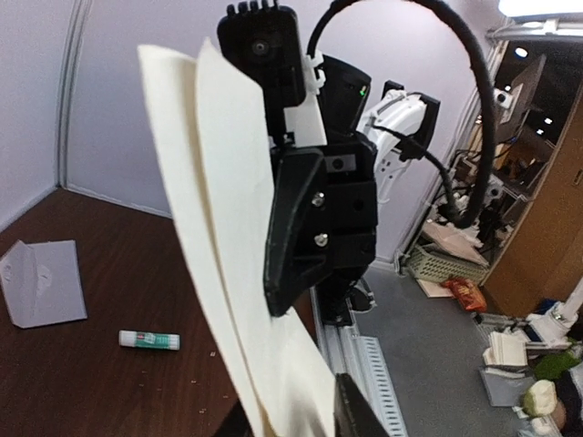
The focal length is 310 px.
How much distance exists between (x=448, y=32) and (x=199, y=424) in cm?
92.2

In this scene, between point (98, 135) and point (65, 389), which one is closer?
point (65, 389)

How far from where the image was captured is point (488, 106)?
0.09 meters

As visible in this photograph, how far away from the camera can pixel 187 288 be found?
541 mm

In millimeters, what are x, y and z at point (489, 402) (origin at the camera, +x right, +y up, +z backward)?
(398, -366, -486)

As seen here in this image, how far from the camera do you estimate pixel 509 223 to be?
3.10 m

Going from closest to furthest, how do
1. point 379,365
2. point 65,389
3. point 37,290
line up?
point 65,389
point 37,290
point 379,365

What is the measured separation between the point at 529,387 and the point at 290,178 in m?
0.81

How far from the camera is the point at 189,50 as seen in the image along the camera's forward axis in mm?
588

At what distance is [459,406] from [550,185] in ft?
9.06

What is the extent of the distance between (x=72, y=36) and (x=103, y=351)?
719 millimetres

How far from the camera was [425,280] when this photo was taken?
84.9 centimetres

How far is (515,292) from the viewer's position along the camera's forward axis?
91.78 inches

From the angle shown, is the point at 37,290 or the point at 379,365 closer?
the point at 37,290

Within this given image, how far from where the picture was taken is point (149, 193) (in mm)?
743

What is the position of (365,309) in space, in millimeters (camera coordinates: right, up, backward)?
(146, -180, -654)

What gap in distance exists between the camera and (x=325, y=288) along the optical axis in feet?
2.13

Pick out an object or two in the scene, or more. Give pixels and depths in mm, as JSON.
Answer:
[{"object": "envelope", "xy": [41, 285], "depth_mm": 392}]
